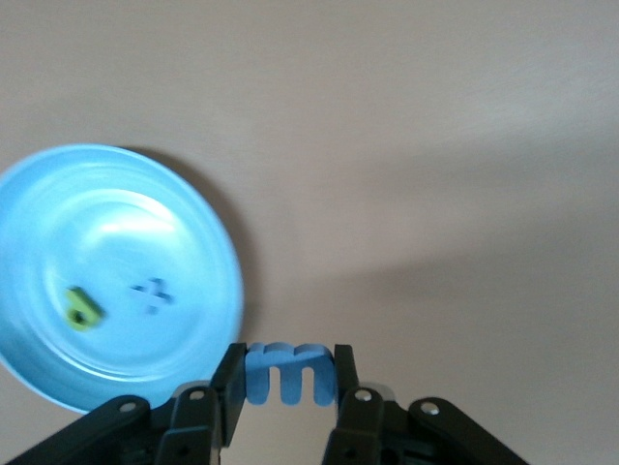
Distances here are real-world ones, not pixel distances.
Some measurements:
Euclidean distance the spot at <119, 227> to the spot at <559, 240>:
31.6 centimetres
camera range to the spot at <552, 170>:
25.3 centimetres
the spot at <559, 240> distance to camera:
26.0 centimetres
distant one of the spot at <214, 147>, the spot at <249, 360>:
The spot at <214, 147>
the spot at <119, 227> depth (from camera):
27.6 centimetres
